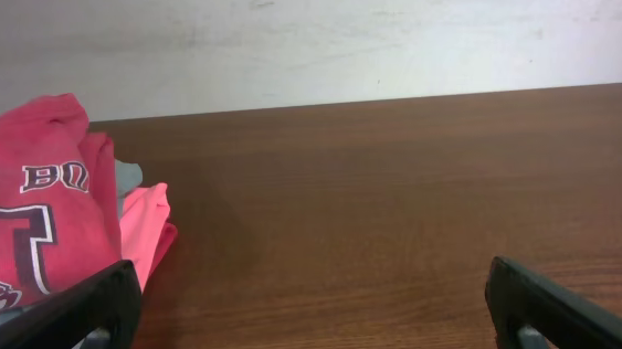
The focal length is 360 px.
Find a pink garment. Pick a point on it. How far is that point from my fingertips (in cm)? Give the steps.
Where the fingertips would meet: at (312, 277), depth ≈ 9.5 cm
Pink garment: at (149, 234), depth ≈ 32.1 cm
Forward = object depth − fingertip depth = 32.1 − 9.5 = 22.6 cm
Right of the fingertips ≈ -14.8 cm
Down from the fingertips ≈ 4.2 cm
Total distance = √(forward² + right² + down²) = √(22.6² + (-14.8)² + 4.2²) = 27.3 cm
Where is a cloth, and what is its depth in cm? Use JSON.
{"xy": [41, 233], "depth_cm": 19.8}
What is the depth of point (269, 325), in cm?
26.7
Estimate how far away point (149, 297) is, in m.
0.29
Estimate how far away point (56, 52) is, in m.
0.56
